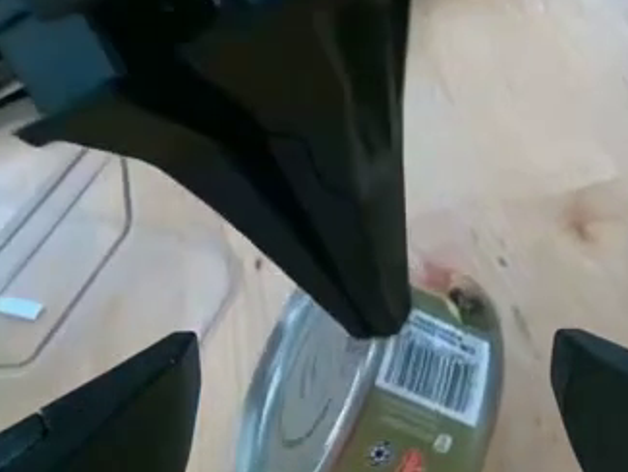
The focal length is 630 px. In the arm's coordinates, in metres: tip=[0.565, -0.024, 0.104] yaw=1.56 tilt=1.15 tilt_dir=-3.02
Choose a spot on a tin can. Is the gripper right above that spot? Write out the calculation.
Tin can: pixel (371, 411)
Going straight down, the gripper lands at: (409, 434)
Offset right in the image ~ -0.006 m
Offset up in the image ~ 0.003 m
Image right, in the arm's axes = (cos(yaw), sin(yaw)) = (cos(1.56), sin(1.56)) = (0.011, 1.000)
Image up, in the arm's axes = (-sin(yaw), cos(yaw)) = (-1.000, 0.011)
Move = offset right * image right + offset up * image up = -0.006 * (0.011, 1.000) + 0.003 * (-1.000, 0.011) = (-0.003, -0.006) m
New position = tip + move = (0.565, -0.024) + (-0.003, -0.006) = (0.562, -0.030) m
Distance to move = sqrt((-0.003)**2 + (-0.006)**2) = 0.007 m
Lined up (within 0.02 m)? 0.007 < 0.02, so yes
